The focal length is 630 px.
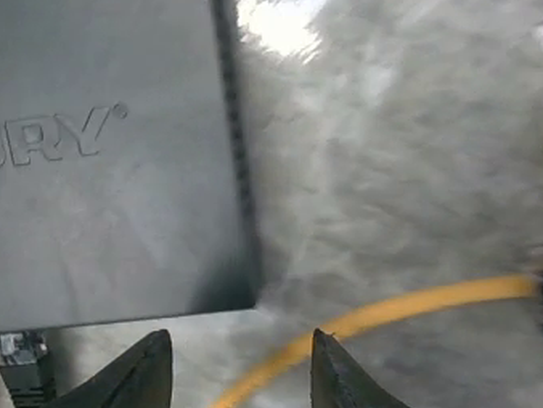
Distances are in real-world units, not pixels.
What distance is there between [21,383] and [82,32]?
10.1 cm

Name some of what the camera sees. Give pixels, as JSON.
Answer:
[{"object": "yellow cable", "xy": [378, 315]}]

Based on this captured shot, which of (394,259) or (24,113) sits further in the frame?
(394,259)

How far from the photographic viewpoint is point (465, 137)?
174 mm

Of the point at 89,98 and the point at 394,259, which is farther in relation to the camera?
the point at 394,259

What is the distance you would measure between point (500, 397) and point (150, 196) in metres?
0.118

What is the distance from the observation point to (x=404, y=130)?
0.576ft

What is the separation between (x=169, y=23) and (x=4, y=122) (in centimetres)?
4.9

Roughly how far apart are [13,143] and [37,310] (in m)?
0.044

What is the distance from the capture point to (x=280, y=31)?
0.175 m

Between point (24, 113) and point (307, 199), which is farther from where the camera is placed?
point (307, 199)

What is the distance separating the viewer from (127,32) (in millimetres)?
154

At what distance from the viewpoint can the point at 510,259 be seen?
0.178 meters

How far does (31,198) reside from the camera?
6.39 inches

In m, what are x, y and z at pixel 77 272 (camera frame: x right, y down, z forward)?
(-0.051, 0.018, 0.165)

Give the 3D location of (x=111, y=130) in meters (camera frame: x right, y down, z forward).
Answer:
(-0.039, -0.018, 0.158)

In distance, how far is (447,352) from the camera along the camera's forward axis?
0.184 m

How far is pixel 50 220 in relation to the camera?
0.163 m
